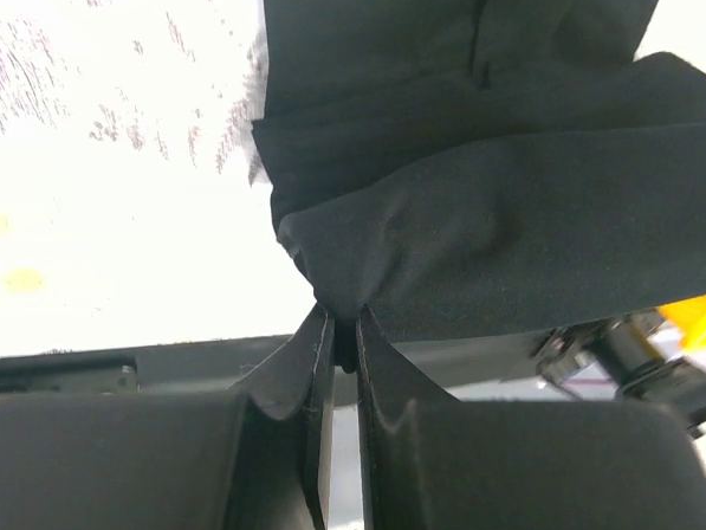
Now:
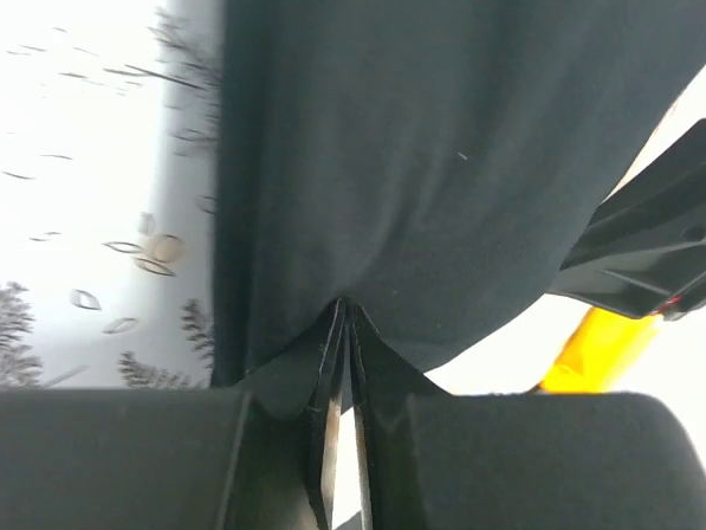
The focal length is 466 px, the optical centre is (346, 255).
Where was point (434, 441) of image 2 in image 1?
on the gripper
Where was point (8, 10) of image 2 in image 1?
out of view
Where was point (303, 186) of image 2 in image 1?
out of view
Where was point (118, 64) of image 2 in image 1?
out of view
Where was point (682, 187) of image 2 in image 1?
out of view
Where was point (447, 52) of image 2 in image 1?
out of view
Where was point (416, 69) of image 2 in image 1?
out of view
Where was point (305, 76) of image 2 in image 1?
out of view
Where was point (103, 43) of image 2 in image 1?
out of view
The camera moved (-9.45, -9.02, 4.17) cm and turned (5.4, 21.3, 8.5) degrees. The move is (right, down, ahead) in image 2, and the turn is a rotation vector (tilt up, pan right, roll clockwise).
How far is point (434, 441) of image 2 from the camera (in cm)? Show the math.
Same point in image 1: it moves with the camera, so can't triangulate
Estimated depth ≈ 3.5 cm
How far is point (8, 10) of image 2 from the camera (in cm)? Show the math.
Same point in image 1: out of view, so can't triangulate
Estimated depth ≈ 6.4 cm
